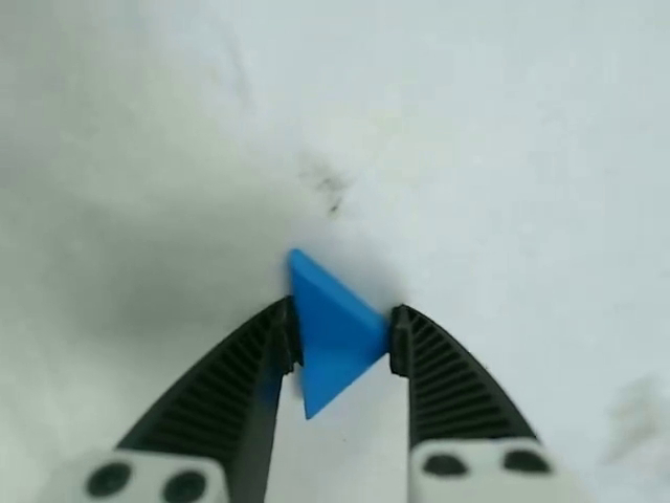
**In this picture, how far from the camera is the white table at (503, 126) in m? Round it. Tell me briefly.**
Its depth is about 0.13 m.

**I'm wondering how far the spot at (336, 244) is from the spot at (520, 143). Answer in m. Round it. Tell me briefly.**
0.06 m

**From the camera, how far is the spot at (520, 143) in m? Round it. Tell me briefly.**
Maybe 0.13 m.

